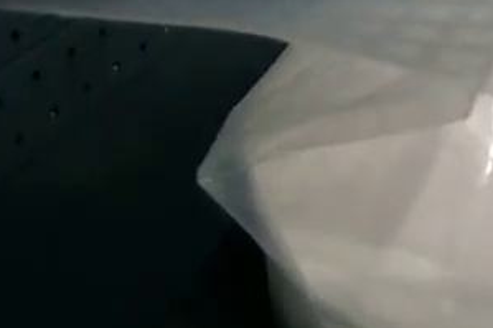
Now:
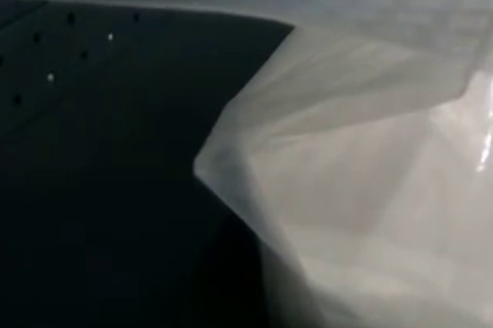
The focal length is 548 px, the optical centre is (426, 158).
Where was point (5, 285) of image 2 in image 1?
[40, 291]
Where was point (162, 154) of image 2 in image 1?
[188, 162]
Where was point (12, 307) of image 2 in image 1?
[46, 312]
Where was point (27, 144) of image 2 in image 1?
[63, 154]
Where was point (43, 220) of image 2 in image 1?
[76, 228]
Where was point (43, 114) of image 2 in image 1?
[79, 125]
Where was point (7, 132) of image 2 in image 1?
[45, 143]
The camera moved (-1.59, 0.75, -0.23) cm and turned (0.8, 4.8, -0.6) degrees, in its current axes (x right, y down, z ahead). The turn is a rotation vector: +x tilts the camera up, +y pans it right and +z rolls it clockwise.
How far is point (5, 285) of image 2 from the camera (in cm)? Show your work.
In image 1: (40, 291)
Lens distortion: small
Corrected for the turn = (40, 291) rotated by (-0.8, -4.8, 0.6) degrees = (-36, 304)
Parallax in x = -36 - 5 = -41 px
Pixels from centre = -36 - 426 = -462 px
Depth = (focal length * move right - pixels from centre * move ahead) / parallax = (548 * (-1.59) - (-462) * (-0.23)) / (-41) = (-871.32 - 106.26) / (-41) = -977.58 / (-41) = 23.8 cm
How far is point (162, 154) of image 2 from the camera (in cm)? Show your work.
In image 1: (188, 162)
Lens distortion: small
Corrected for the turn = (188, 162) rotated by (-0.8, -4.8, 0.6) degrees = (131, 167)
Parallax in x = 131 - 162 = -31 px
Pixels from centre = 131 - 426 = -295 px
Depth = (focal length * move right - pixels from centre * move ahead) / parallax = (548 * (-1.59) - (-295) * (-0.23)) / (-31) = (-871.32 - 67.85) / (-31) = -939.17 / (-31) = 30.3 cm
